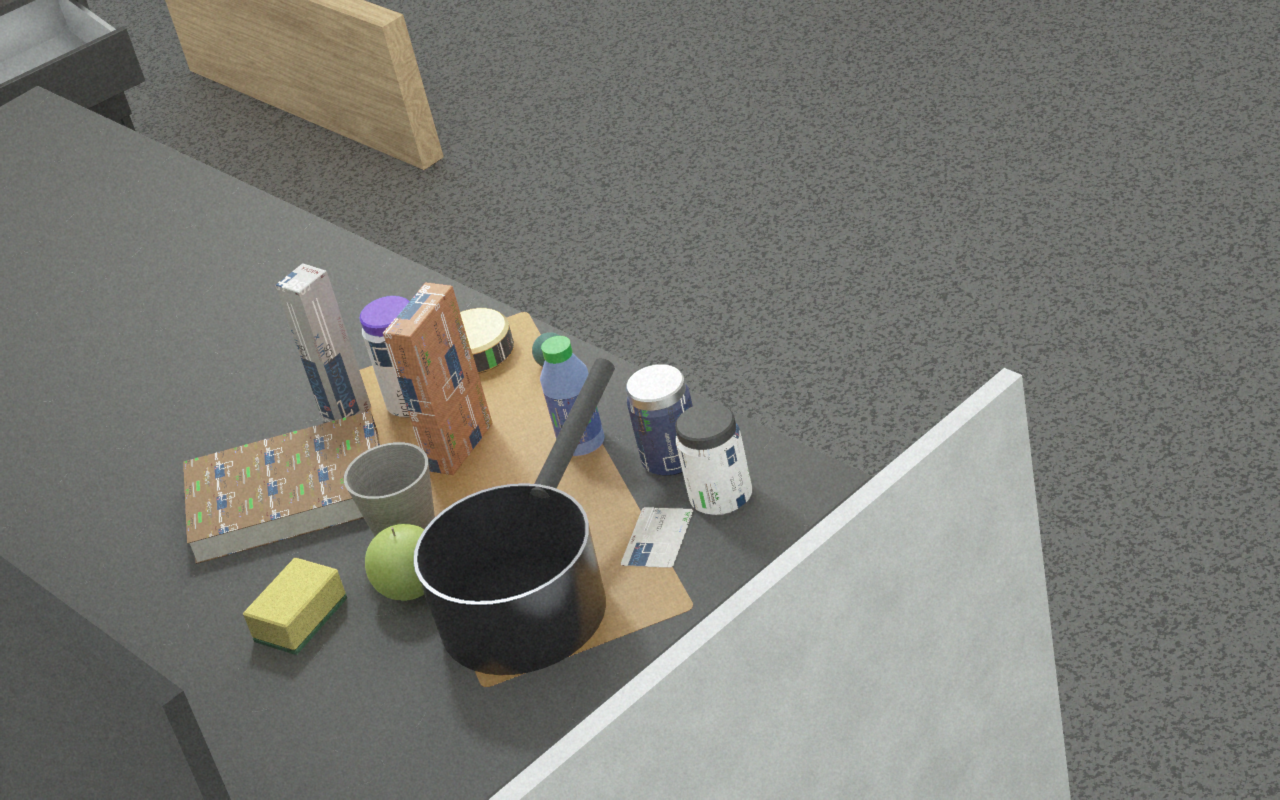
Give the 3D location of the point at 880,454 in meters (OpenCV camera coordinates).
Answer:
(0.346, 0.078, 3.327)

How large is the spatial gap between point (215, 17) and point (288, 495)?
227.1cm

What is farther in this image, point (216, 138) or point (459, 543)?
point (216, 138)

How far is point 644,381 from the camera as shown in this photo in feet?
7.66

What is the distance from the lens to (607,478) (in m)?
2.39

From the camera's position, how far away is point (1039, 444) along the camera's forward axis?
3277 millimetres

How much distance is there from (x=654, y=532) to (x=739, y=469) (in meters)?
0.11

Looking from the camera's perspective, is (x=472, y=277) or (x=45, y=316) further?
(x=472, y=277)

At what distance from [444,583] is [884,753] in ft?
1.52

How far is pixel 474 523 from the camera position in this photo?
2.27 m

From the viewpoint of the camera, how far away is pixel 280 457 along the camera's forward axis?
247.3cm

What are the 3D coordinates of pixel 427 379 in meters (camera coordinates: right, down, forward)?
(-0.218, -0.021, 2.368)

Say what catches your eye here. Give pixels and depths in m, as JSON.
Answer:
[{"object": "jar", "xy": [713, 459], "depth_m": 2.257}, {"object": "box", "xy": [323, 343], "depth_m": 2.478}]

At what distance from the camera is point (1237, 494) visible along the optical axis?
311.7 centimetres

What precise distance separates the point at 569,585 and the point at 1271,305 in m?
1.65

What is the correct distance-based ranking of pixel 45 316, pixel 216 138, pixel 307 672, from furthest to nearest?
pixel 216 138 → pixel 45 316 → pixel 307 672

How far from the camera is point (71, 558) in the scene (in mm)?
2454

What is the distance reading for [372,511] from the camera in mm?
2310
